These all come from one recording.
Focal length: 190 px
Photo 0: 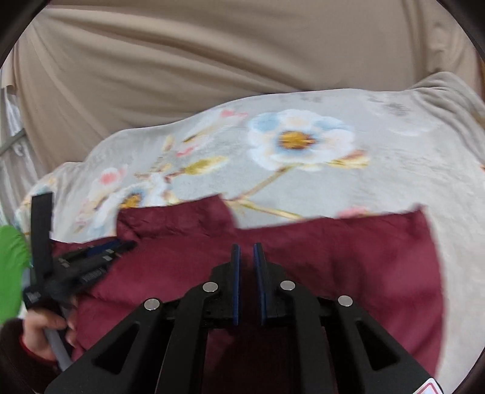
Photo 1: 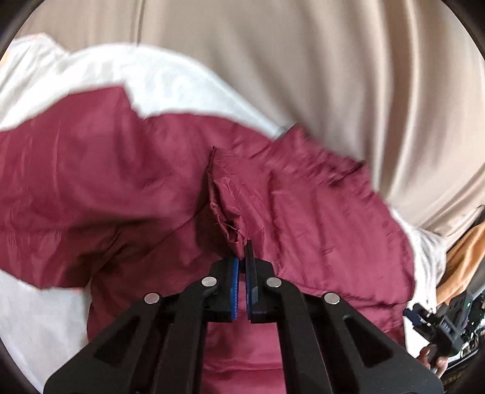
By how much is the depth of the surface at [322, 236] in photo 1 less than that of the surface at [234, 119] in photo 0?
6.2 inches
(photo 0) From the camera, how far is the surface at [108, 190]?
15.9 inches
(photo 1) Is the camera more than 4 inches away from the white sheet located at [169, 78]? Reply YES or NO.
YES
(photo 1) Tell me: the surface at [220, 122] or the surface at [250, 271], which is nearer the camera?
the surface at [250, 271]
